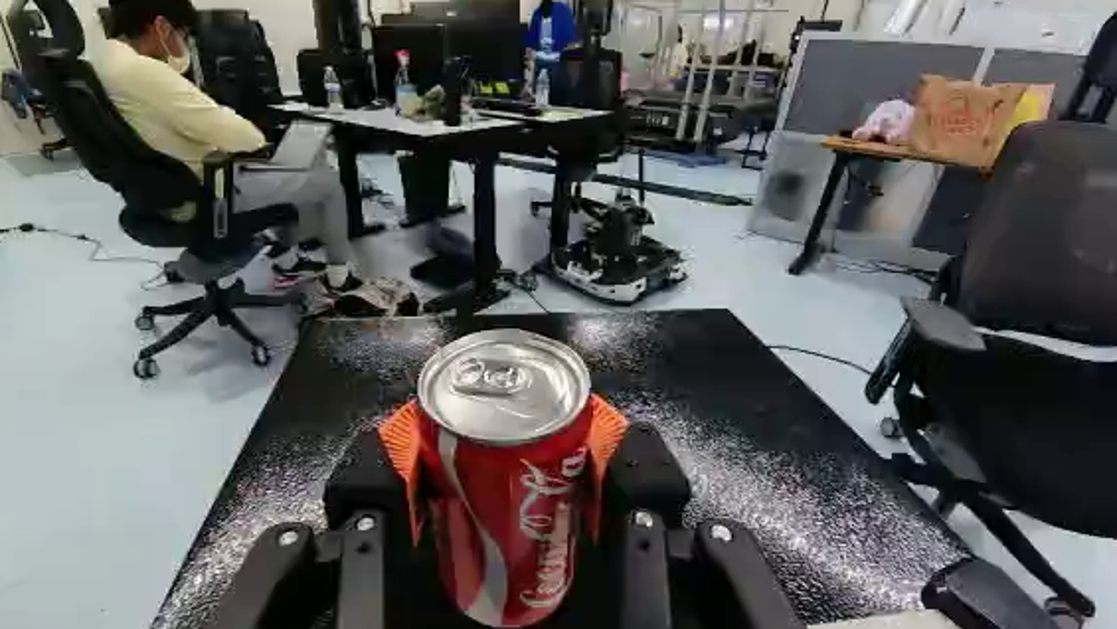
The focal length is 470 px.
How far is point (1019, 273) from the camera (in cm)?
100.2
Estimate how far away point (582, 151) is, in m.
2.62
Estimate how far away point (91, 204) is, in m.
3.47
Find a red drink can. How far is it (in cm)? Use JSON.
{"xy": [503, 396], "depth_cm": 14.8}
